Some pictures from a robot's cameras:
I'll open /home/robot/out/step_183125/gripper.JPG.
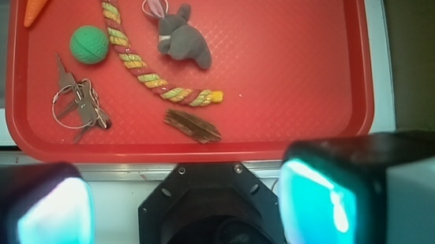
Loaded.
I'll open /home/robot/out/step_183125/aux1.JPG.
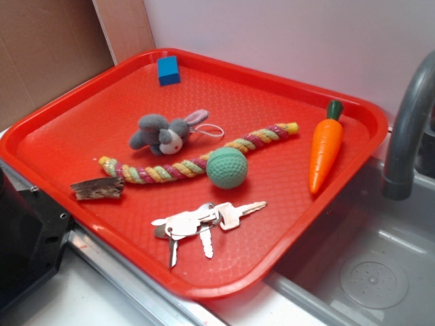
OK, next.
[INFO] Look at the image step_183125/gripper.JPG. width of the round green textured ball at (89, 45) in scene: 1.5 inches
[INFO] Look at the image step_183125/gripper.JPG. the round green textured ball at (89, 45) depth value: 10.4 inches
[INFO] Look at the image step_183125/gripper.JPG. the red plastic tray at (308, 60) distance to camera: 11.9 inches
